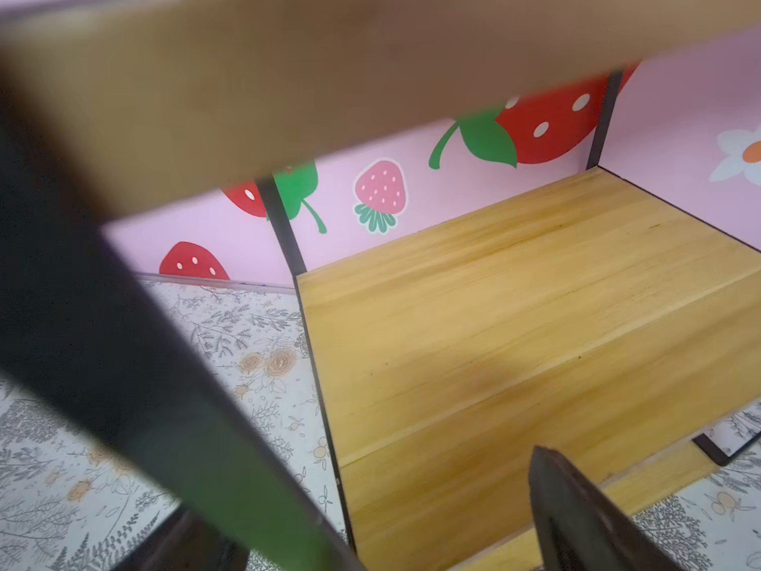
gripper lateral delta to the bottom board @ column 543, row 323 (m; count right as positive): +0.09
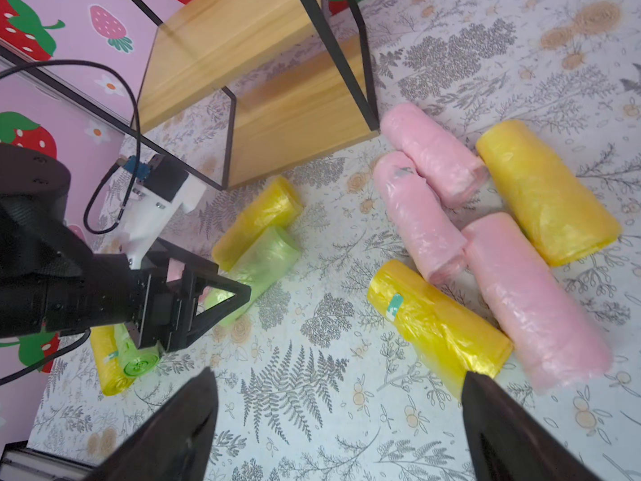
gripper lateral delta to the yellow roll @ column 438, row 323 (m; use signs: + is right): +0.09
